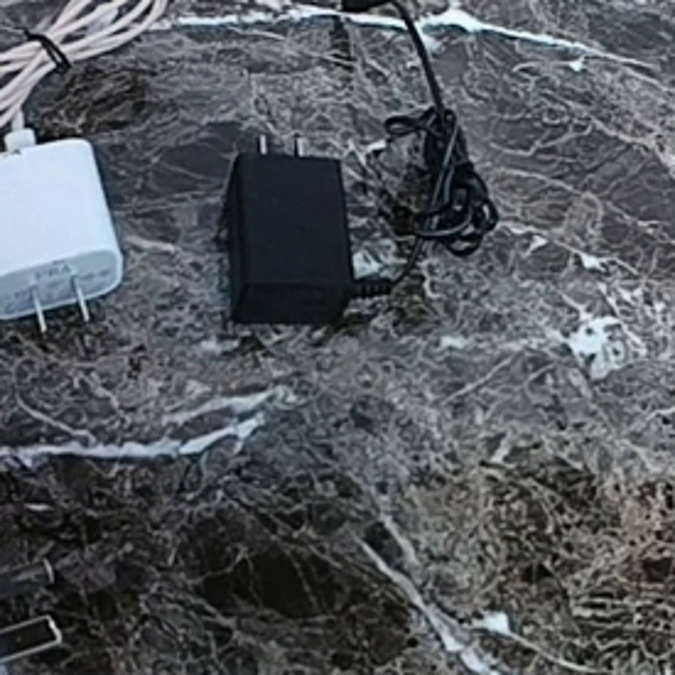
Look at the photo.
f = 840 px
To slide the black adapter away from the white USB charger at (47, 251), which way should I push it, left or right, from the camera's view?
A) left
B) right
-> B
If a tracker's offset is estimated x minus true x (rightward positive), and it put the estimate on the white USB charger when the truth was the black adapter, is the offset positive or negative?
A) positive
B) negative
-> B
